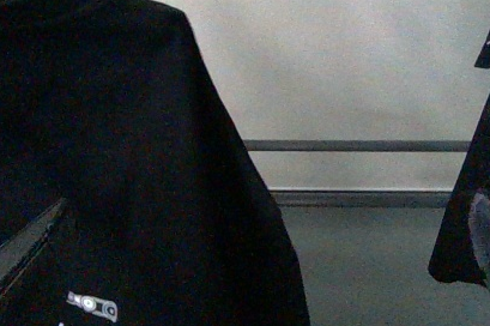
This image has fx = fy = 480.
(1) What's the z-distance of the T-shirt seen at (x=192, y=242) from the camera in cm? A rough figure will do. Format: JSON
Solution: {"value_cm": 25}
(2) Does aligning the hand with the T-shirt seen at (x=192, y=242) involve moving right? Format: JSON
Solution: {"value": false}
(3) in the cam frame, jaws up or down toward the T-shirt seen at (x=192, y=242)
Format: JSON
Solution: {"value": "down"}
